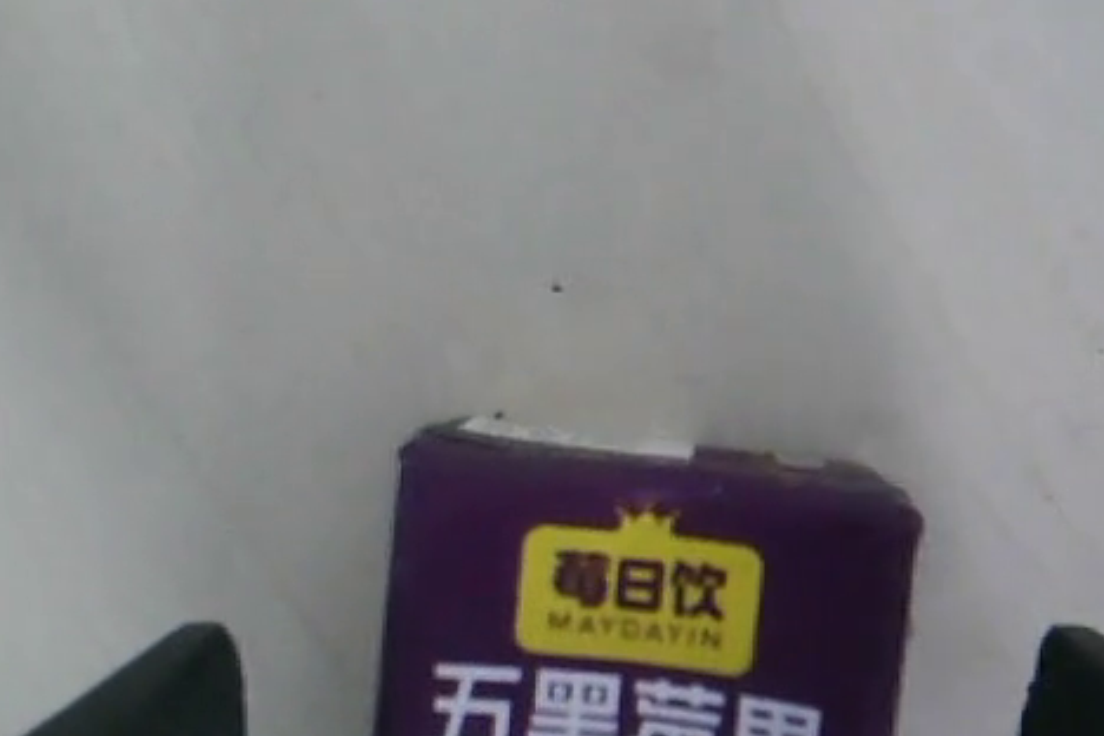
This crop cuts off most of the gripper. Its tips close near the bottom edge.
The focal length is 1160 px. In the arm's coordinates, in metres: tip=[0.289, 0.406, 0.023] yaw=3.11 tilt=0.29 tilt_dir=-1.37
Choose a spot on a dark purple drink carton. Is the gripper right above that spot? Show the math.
Dark purple drink carton: pixel (638, 730)
Spot straight below the gripper: (640, 703)
Gap right in the picture ≈ 0.000 m
Gap up in the picture ≈ 0.002 m
Picture right, in the arm's axes = (cos(yaw), sin(yaw)) = (cos(3.11), sin(3.11)) = (-1.000, 0.032)
Picture up, in the arm's axes = (-sin(yaw), cos(yaw)) = (-0.032, -1.000)
Move = gap right · picture right + gap up · picture up = 0.000 · (-1.000, 0.032) + 0.002 · (-0.032, -1.000) = (0.000, -0.002) m
Target = tip + move = (0.289, 0.406) + (0.000, -0.002) = (0.289, 0.404) m
Distance to move = √(0.000² + (-0.002)²) = 0.002 m
Lined up (within 0.02 m)? 0.002 < 0.02, so yes
